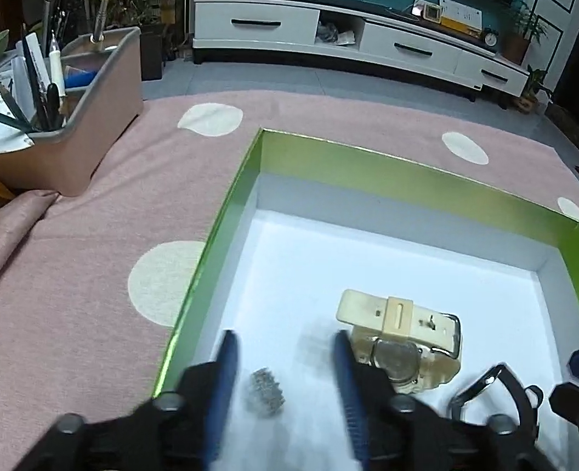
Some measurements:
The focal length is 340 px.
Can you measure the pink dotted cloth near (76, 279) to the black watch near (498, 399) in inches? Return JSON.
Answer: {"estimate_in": 12.0}
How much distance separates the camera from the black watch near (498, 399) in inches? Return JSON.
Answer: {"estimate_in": 7.0}
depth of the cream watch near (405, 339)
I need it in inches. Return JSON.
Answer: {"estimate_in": 5.7}
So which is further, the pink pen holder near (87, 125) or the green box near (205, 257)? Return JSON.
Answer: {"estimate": "pink pen holder"}
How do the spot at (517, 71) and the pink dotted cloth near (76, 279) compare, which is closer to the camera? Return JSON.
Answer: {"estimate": "pink dotted cloth near (76, 279)"}
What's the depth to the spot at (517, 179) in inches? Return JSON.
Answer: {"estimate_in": 14.8}
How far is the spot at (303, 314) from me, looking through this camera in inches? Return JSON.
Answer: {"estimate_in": 8.1}
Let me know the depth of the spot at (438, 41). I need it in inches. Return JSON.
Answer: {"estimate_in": 58.8}
